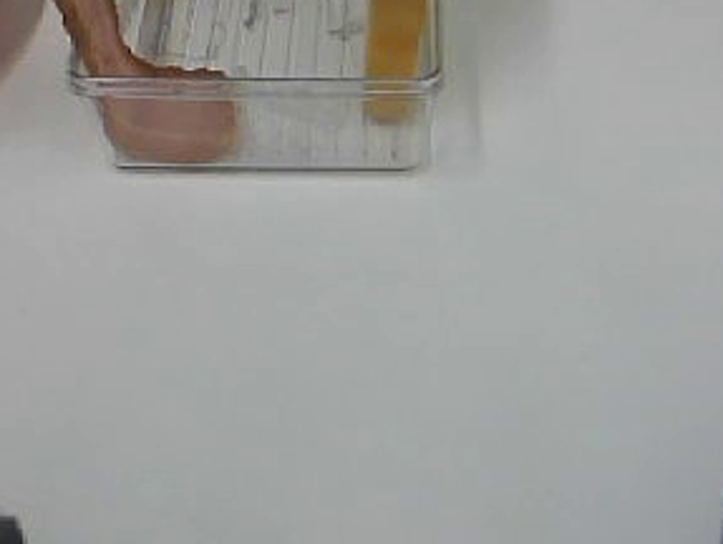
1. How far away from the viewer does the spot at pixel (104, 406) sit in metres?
It's roughly 0.405 meters from the lens.
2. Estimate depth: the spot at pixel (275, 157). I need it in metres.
It's 0.464 meters away.
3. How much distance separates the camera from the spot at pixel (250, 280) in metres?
0.437 meters or so.
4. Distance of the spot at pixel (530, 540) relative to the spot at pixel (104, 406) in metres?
About 0.141 meters.
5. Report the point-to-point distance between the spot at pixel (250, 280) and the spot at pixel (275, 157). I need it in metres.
0.053 meters
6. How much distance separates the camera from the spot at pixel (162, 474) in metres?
I'd say 0.389 meters.
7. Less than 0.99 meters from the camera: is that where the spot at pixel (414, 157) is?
yes
